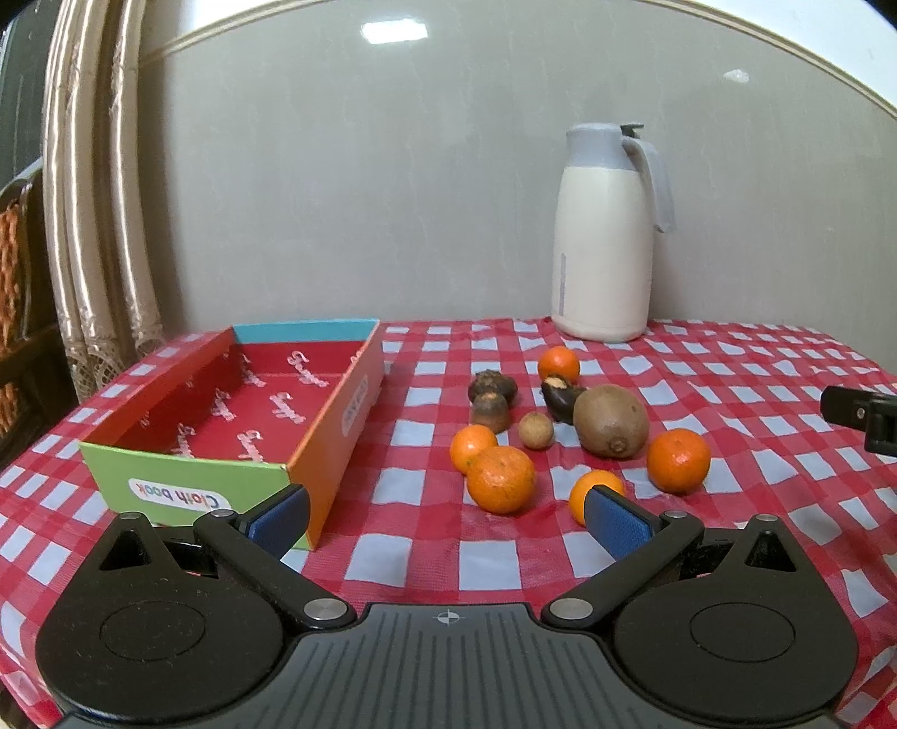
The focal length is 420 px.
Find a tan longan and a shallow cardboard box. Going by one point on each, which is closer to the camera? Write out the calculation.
Tan longan: pixel (536, 430), depth ≈ 28.5 cm
Shallow cardboard box: pixel (236, 494), depth ≈ 19.0 cm
Depths: 19.0 < 28.5
Answer: shallow cardboard box
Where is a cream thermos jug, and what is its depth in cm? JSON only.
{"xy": [603, 236], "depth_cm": 43.4}
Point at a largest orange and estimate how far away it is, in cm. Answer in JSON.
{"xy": [500, 478], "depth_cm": 22.1}
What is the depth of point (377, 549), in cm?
21.0
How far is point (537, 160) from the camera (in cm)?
52.0
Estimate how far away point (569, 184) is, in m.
0.440
